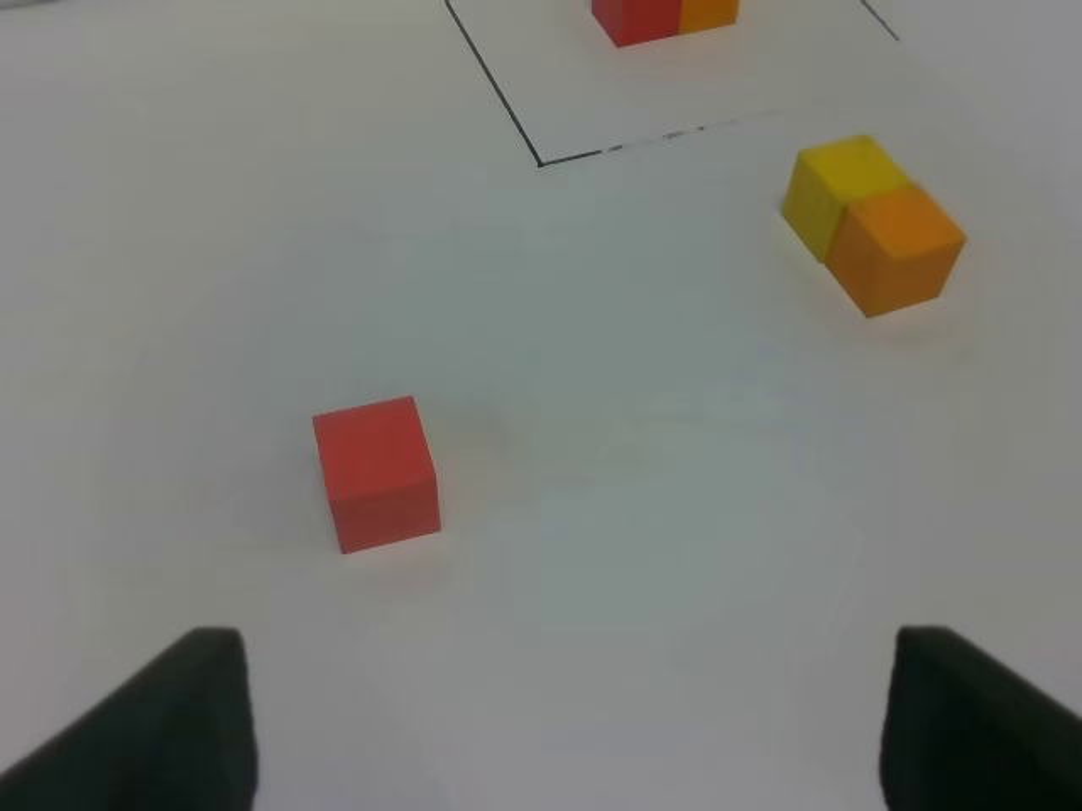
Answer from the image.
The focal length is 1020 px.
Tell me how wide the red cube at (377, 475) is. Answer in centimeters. about 4 cm
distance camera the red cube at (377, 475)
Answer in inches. about 15 in
